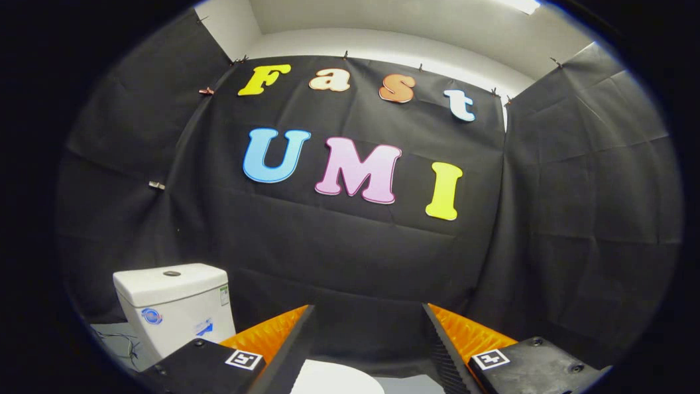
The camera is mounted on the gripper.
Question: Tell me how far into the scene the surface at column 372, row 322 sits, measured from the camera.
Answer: approximately 818 mm

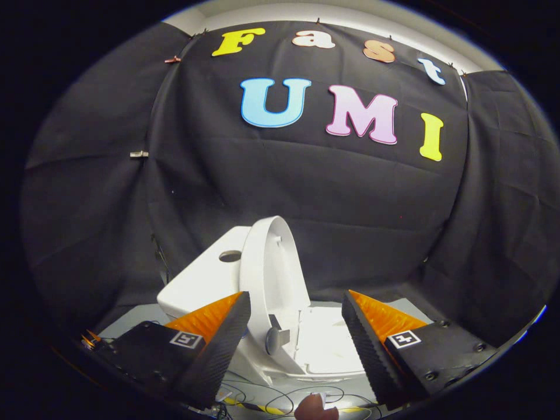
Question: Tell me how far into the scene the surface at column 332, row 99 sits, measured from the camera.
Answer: approximately 686 mm

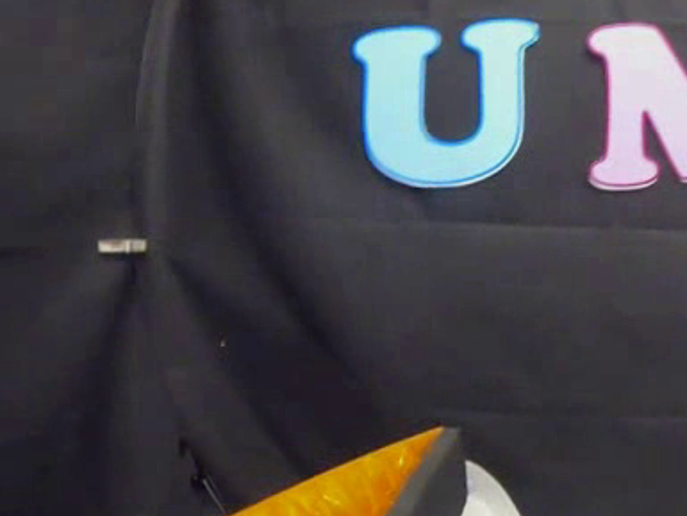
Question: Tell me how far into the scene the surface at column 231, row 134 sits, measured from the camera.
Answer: approximately 1067 mm

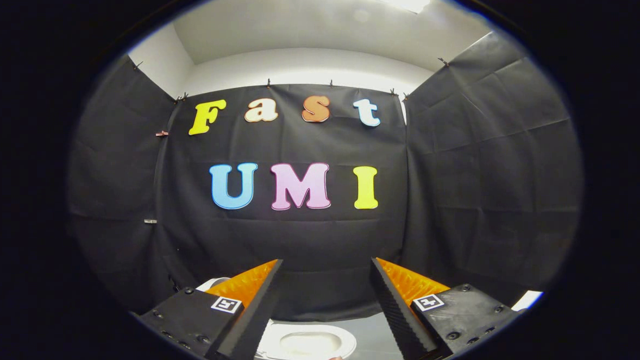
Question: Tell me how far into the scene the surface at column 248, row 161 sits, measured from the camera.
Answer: approximately 1004 mm

